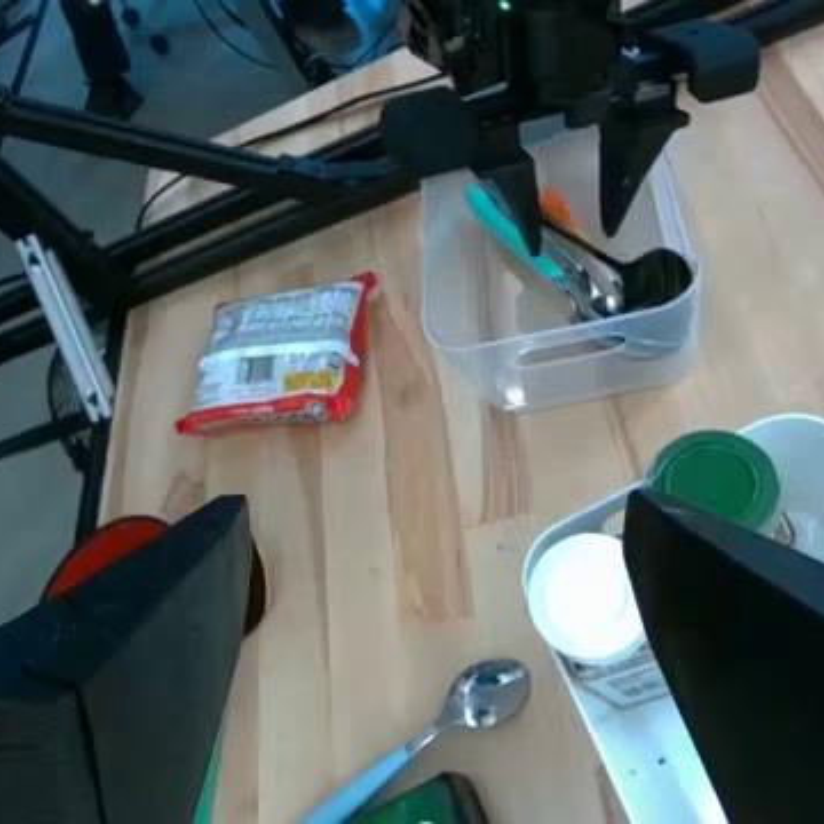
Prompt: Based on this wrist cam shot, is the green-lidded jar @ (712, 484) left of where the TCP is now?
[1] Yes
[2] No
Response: 2

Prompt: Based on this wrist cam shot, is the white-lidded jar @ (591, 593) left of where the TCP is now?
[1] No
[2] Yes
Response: 1

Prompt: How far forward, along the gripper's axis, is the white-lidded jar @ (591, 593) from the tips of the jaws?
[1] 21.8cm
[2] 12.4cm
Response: 2

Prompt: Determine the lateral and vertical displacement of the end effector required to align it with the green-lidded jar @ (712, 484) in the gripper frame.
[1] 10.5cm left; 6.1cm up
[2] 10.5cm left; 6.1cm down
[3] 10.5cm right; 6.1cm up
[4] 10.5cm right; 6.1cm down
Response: 4

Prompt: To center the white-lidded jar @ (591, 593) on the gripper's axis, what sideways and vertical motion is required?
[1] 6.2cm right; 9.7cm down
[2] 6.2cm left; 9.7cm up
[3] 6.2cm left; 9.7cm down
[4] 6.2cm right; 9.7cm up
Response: 1

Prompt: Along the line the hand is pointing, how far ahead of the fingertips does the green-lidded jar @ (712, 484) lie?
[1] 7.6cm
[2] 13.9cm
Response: 2

